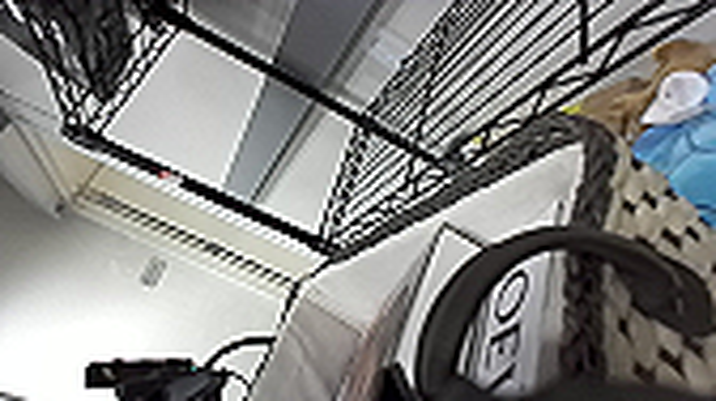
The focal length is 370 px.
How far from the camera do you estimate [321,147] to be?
1137mm

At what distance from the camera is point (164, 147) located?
1.419 m

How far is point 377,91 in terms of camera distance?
87.7cm

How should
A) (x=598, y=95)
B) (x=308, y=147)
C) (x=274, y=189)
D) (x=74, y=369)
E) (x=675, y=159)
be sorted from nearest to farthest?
(x=675, y=159) → (x=598, y=95) → (x=308, y=147) → (x=274, y=189) → (x=74, y=369)

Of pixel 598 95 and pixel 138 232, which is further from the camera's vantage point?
pixel 138 232

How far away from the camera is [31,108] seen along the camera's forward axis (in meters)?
1.456

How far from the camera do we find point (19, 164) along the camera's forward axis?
1832 mm

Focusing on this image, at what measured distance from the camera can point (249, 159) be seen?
1.254 m

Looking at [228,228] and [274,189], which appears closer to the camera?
[274,189]

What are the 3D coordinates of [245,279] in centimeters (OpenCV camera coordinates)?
(-80.1, 58.9, 290.8)

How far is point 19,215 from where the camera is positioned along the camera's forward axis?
2460mm

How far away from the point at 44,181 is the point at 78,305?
0.890 metres

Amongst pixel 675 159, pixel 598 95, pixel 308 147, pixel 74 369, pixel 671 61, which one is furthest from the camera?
pixel 74 369

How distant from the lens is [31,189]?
2.062m

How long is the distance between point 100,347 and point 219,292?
0.821 m

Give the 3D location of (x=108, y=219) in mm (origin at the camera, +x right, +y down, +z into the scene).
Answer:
(-1696, 112, 2633)

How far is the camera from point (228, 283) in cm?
290.1

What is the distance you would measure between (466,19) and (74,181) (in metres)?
2.651

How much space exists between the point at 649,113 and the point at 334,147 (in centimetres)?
77.9

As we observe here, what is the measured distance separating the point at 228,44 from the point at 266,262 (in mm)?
2365

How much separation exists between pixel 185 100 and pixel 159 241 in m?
1.925

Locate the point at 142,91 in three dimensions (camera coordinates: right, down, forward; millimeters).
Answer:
(-634, -347, 1147)

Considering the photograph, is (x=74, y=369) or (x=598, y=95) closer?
(x=598, y=95)
